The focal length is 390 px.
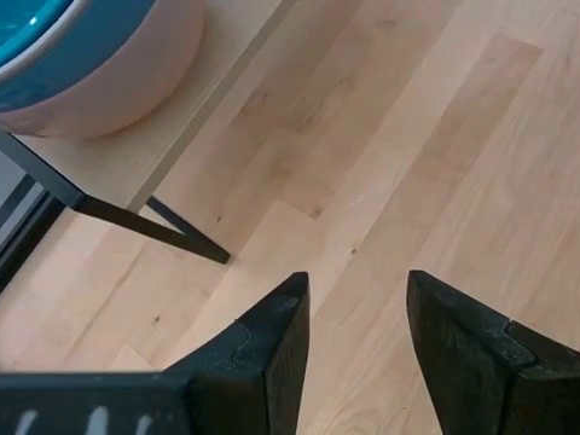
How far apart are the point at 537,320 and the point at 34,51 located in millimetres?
355

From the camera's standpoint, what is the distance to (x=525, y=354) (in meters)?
0.057

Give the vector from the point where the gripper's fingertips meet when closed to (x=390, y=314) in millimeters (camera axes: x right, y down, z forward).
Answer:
(65, 62, 215)

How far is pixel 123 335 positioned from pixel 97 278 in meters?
0.068

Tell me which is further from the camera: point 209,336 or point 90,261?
point 90,261

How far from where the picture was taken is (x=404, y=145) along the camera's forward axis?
0.360m

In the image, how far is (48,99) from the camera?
0.192 meters

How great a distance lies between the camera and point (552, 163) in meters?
0.316

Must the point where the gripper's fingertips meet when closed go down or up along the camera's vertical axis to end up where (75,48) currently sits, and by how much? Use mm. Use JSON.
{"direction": "up", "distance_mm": 93}

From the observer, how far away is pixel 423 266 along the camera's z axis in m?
0.326

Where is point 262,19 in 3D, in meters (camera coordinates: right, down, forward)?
(-0.017, -0.129, 0.258)

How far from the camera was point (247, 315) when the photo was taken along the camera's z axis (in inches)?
2.98

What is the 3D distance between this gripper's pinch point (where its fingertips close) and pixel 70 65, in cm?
16.3

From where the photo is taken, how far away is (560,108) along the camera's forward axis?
1.072 ft

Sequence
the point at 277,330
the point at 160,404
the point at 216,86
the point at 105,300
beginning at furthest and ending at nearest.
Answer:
the point at 105,300, the point at 216,86, the point at 277,330, the point at 160,404

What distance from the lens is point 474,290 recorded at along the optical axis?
0.308 m

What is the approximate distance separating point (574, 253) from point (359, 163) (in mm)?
197

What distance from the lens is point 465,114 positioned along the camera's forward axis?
0.350 meters

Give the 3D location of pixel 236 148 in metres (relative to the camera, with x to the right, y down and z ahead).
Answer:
(-0.054, -0.071, 0.412)

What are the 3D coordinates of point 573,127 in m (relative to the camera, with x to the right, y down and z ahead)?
(0.249, -0.079, 0.319)

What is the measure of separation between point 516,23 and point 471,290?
0.869 feet

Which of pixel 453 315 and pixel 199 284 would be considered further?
pixel 199 284

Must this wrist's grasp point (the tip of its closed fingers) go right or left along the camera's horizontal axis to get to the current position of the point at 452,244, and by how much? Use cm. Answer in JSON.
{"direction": "right", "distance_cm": 11.9}

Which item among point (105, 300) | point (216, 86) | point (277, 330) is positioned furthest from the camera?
point (105, 300)

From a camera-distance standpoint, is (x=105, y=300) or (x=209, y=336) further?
(x=105, y=300)

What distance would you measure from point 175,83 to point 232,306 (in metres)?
0.204

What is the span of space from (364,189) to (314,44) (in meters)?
0.176
